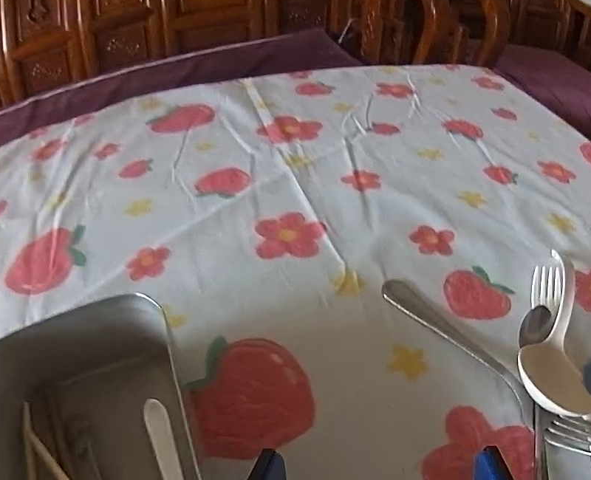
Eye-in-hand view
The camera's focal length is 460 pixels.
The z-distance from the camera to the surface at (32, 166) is 48.0 centimetres.
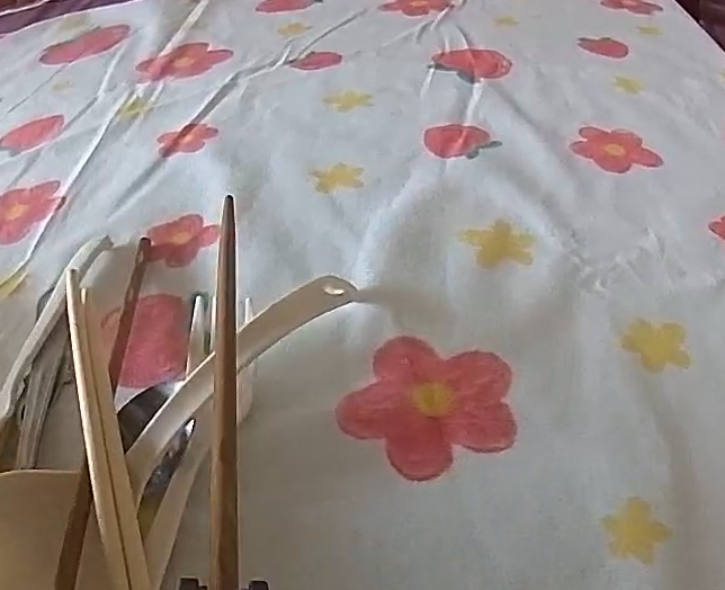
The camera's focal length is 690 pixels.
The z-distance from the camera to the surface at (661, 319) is 23.8 centimetres.
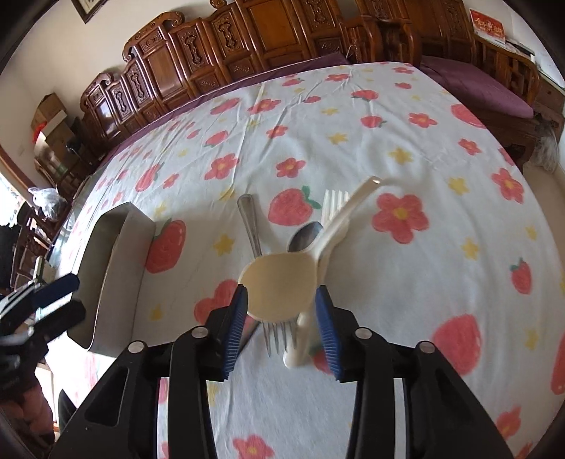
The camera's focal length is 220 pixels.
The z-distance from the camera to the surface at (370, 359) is 6.1 centimetres.
